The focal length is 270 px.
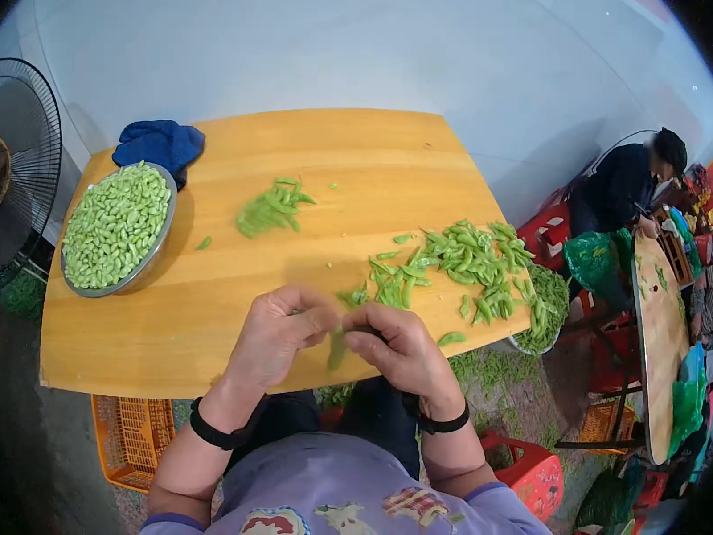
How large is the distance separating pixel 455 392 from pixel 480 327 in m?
0.202

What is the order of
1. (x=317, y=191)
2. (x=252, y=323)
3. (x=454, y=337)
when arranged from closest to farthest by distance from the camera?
(x=252, y=323)
(x=454, y=337)
(x=317, y=191)

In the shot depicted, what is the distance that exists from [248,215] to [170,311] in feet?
0.632

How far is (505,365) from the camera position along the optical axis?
115.0 cm

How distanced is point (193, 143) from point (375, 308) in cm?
50.7

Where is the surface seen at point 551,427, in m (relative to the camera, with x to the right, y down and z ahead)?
(1.096, 0.876, 1.037)

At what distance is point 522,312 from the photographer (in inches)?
17.23

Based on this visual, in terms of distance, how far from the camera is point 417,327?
223 mm

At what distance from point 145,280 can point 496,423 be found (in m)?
1.428

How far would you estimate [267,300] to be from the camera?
236 millimetres

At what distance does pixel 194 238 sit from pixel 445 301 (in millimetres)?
415

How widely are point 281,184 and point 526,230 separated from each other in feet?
5.868

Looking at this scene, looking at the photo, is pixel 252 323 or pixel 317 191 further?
pixel 317 191

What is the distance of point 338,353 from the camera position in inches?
9.81

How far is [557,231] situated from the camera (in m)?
1.423

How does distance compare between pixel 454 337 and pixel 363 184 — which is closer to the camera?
pixel 454 337

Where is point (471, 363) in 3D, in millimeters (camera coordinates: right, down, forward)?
(539, 440, 1138)

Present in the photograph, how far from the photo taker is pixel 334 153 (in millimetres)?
515

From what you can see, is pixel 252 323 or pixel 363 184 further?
pixel 363 184

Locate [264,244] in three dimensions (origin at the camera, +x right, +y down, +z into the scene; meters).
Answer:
(-0.141, -0.036, 0.404)

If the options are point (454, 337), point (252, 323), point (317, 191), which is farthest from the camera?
point (317, 191)

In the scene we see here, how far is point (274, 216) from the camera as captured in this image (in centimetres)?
41.6

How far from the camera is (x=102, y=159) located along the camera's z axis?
434mm
